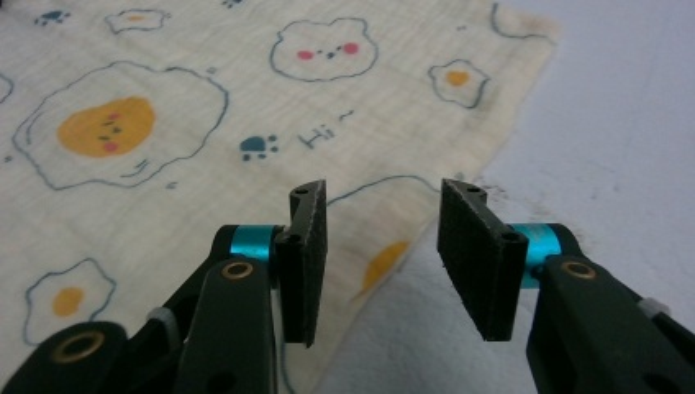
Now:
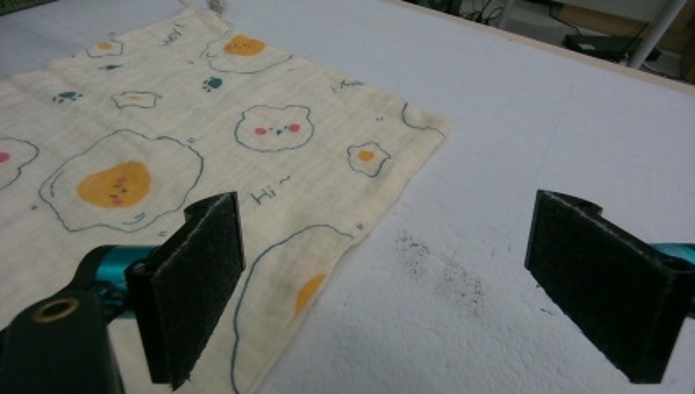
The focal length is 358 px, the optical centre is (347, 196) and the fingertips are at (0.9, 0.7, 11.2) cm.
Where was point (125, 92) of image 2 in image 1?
[124, 12]
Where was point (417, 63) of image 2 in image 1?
out of view
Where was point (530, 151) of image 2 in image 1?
[638, 61]
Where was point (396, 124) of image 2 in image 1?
[485, 34]
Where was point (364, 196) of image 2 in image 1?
[463, 133]
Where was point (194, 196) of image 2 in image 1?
[216, 139]
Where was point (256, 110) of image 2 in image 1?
[296, 28]
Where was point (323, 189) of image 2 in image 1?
[403, 126]
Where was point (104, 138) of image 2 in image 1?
[96, 71]
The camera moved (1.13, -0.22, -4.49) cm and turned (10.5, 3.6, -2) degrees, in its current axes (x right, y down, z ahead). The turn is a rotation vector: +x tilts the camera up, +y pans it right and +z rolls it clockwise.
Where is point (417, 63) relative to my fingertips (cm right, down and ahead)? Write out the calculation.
Same point in image 1: out of view, so can't triangulate
Depth by eye ≈ 31.2 cm
Right of the camera = (x - centre x) × depth / focal length = (417 - 347) × 31.2 / 358 = 6.1 cm
Down from the camera = (y - centre y) × depth / focal length = (63 - 196) × 31.2 / 358 = -11.6 cm
From the fingertips = (right, down, depth) - fingertips = (6.1, -11.6, 31.2) - (0.9, 0.7, 11.2) = (5.2, -12.3, 20.0) cm
If I closed now, would that point be between the fingertips? no
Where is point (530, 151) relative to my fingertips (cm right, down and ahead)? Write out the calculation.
Same point in image 1: (638, 61)
Lens distortion: small
With the camera's turn undone = (638, 61) rotated by (-10.5, -3.6, 2) degrees = (593, 145)
Disparity in x = 593 - 530 = 63 px
Pixels from centre = 593 - 347 = 246 px
Depth = (focal length × move right - pixels from centre × move ahead) / disparity = (358 × 1.13 - 246 × (-4.49)) / 63 = (404.54 - (-1104.54)) / 63 = 1509.08 / 63 = 24.0 cm
Right of the camera = (x - centre x) × depth / focal length = (530 - 347) × 24.0 / 358 = 12.3 cm
Down from the camera = (y - centre y) × depth / focal length = (151 - 196) × 24.0 / 358 = -3.0 cm
From the fingertips = (right, down, depth) - fingertips = (12.3, -3.0, 24.0) - (0.9, 0.7, 11.2) = (11.4, -3.7, 12.8) cm
If I closed now, would that point be between the fingertips? no
